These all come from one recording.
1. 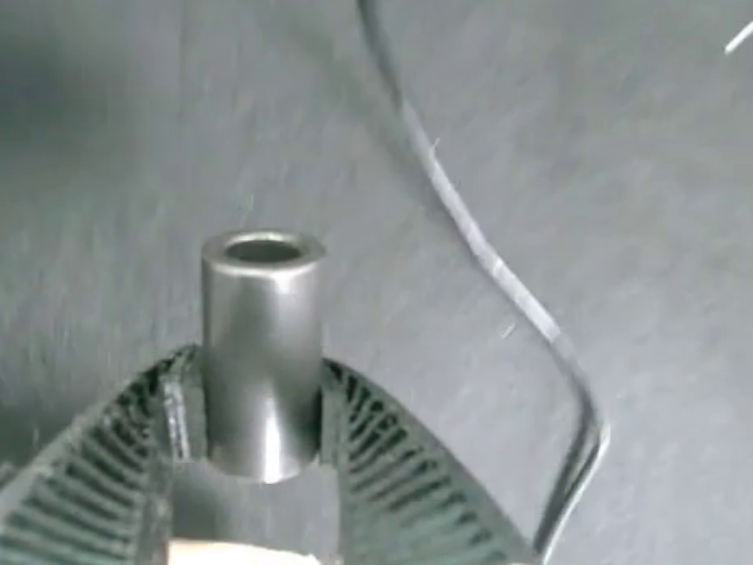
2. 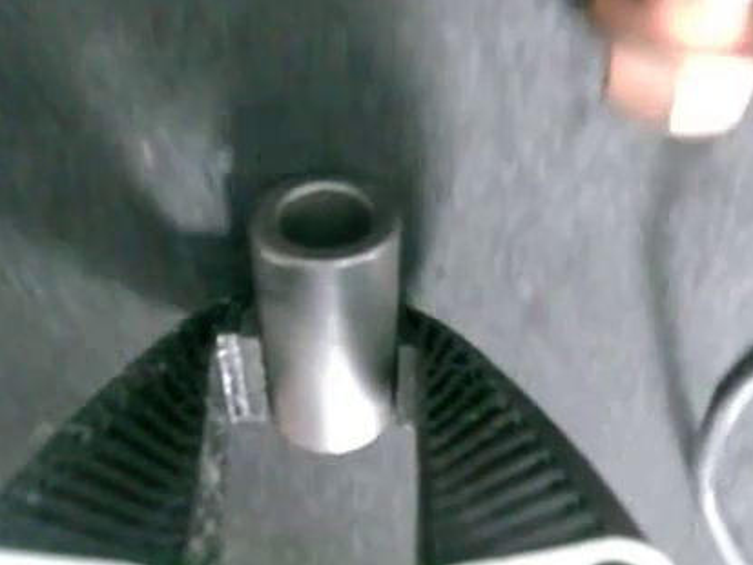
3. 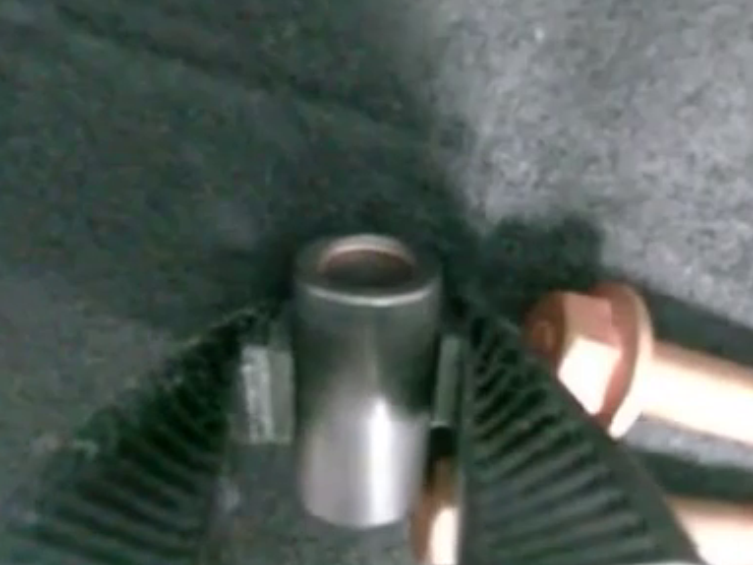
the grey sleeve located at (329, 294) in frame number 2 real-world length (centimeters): 4.1
